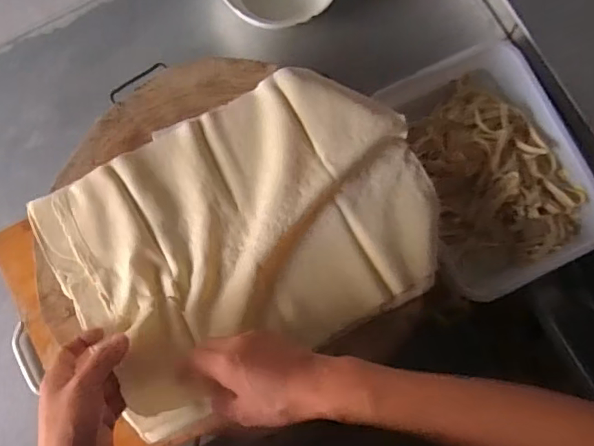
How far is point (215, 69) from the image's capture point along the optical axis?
579 millimetres

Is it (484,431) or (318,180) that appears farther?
(318,180)

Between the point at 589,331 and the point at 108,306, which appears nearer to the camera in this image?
the point at 108,306

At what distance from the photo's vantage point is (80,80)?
2.117 feet

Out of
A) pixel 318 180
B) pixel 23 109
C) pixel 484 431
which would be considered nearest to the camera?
pixel 484 431

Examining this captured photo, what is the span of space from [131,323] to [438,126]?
1.461ft

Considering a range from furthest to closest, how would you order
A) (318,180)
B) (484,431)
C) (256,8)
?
(256,8), (318,180), (484,431)

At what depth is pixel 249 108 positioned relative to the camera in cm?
57.7

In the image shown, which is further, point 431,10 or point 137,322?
point 431,10

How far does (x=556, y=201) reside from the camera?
27.25 inches

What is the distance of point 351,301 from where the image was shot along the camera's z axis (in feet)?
1.854

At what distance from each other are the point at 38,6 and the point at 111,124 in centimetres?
101.8

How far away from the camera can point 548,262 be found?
690 millimetres

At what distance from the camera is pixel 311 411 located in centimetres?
43.3

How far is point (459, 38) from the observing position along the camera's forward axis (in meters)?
0.766

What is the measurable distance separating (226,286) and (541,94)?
1.542 ft

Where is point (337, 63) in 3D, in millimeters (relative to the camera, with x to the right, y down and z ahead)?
(47, -199, 672)

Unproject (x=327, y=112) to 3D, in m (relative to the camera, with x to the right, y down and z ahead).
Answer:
(0.030, -0.119, 0.577)

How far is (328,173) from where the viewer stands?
22.19 inches

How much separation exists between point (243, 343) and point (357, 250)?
0.172 m

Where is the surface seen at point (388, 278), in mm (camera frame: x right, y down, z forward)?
(95, 60, 574)

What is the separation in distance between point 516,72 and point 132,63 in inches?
19.38

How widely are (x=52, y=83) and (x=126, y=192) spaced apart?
0.225 m
